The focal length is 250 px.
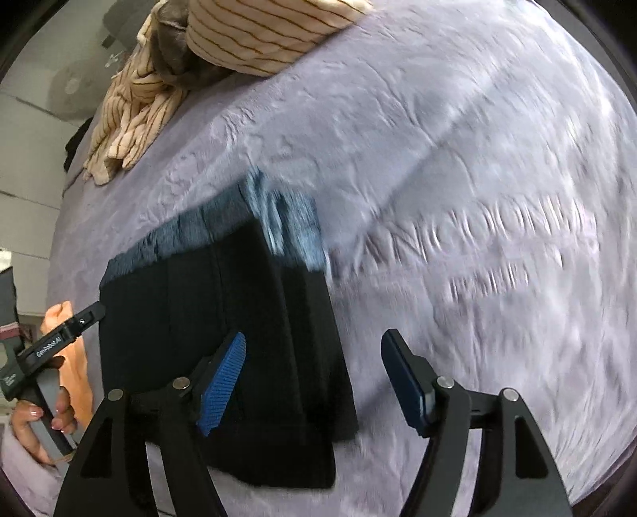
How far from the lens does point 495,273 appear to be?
0.400ft

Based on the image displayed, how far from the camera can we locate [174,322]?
147 millimetres

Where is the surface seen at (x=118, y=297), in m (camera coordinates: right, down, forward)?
(-0.185, 0.025, 0.179)

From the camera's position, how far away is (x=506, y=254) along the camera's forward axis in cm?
12.0

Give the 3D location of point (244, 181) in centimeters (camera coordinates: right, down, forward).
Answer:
(-3.8, -4.9, 12.5)

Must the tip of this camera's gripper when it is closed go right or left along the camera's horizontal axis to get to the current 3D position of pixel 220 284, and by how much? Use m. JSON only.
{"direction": "left", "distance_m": 0.055}

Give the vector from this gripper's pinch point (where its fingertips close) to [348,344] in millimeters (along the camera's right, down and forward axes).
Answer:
(22, 11, 24)

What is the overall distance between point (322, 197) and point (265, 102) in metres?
0.137

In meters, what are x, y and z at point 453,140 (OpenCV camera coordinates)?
(0.100, -0.093, 0.136)

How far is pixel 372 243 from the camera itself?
0.157 meters

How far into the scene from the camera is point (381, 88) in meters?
0.152

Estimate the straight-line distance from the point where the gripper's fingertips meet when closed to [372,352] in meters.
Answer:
0.042

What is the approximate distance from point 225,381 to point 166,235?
125 millimetres

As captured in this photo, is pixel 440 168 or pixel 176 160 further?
pixel 176 160

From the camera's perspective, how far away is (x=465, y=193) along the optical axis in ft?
0.434

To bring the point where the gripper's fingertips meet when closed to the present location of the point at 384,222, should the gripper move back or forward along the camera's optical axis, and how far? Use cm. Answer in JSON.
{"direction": "forward", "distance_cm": 2.5}

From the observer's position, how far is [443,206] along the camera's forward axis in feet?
0.453

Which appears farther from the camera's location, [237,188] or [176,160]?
[176,160]

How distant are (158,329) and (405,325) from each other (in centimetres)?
17.1

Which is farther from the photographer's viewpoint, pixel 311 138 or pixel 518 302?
pixel 311 138

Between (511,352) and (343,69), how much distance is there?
264 millimetres

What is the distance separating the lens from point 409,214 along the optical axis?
0.484 feet

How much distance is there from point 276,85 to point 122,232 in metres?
0.277

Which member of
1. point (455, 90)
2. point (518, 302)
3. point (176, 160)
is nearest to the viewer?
point (518, 302)

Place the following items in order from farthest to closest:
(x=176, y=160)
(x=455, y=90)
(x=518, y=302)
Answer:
1. (x=176, y=160)
2. (x=455, y=90)
3. (x=518, y=302)

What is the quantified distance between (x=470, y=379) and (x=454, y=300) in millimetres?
50

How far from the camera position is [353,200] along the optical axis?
0.161 metres
